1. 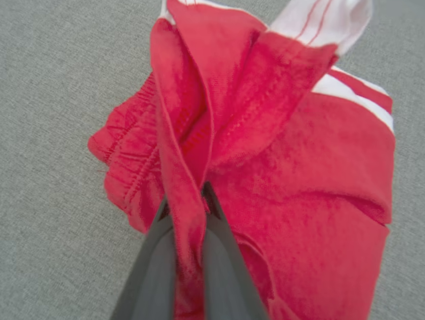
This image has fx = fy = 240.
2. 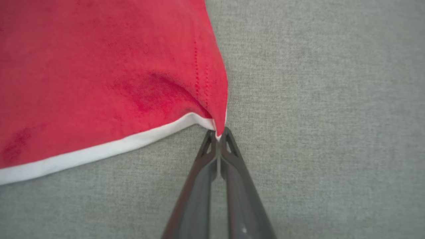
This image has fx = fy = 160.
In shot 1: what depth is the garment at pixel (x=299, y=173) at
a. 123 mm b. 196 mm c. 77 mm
a
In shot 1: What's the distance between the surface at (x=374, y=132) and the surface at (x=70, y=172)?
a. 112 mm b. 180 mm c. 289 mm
b
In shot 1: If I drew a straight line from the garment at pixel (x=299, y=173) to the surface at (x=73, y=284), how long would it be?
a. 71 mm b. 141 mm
b
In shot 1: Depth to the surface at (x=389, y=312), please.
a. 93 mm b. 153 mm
b
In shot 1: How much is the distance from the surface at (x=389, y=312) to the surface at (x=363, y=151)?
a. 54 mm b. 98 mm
b
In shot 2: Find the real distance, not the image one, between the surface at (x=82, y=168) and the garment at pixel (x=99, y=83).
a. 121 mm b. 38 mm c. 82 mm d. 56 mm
d
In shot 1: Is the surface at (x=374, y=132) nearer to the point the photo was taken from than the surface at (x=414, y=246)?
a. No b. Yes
b
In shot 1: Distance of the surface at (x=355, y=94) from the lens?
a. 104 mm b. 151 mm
b
